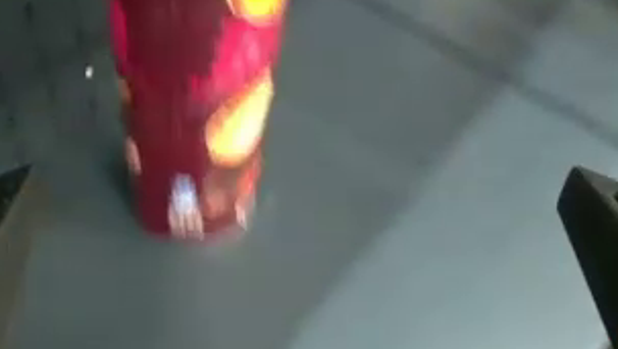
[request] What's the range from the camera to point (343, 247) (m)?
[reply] 0.317 metres.
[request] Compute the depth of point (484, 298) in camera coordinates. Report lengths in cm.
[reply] 31.9 centimetres.
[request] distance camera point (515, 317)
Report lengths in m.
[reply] 0.317 metres.
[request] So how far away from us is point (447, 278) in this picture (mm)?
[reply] 321 millimetres.
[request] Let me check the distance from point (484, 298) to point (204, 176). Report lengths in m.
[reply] 0.144 metres.
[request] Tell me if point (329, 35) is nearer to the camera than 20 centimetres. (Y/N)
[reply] N.
